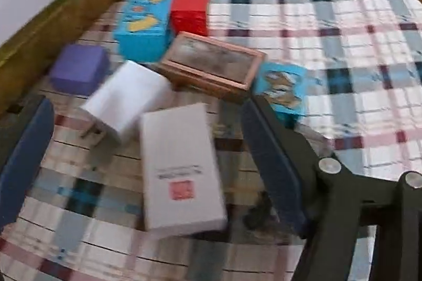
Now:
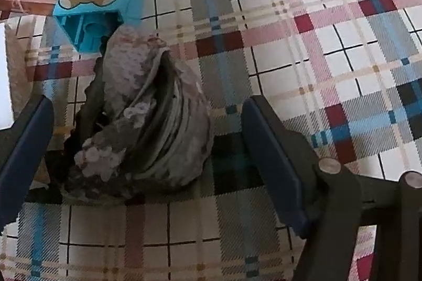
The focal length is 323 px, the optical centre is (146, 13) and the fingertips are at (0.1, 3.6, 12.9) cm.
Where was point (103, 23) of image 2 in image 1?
[284, 119]
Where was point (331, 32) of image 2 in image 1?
[416, 145]
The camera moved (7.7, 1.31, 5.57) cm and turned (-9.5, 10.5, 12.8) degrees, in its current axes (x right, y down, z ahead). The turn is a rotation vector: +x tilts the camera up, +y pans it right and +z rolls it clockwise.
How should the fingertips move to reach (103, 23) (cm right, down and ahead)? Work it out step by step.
In image 1: (284, 119)
Lens distortion: too large to triangulate
Estimated depth ≈ 14.0 cm
Right of the camera = (x - centre x) · depth / focal length = (103 - 146) · 14.0 / 323 = -1.9 cm
Down from the camera = (y - centre y) · depth / focal length = (23 - 13) · 14.0 / 323 = 0.4 cm
From the fingertips = (right, down, depth) - fingertips = (-1.9, 0.4, 14.0) - (0.1, 3.6, 12.9) = (-2.0, -3.2, 1.1) cm
Between the fingers? no
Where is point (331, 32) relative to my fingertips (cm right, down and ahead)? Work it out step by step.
In image 1: (416, 145)
Lens distortion: too large to triangulate
Estimated depth ≈ 12.7 cm
Right of the camera ≈ 8.3 cm
Down from the camera ≈ 0.8 cm
From the fingertips = (right, down, depth) - fingertips = (8.3, 0.8, 12.7) - (0.1, 3.6, 12.9) = (8.2, -2.8, -0.2) cm
Between the fingers? no
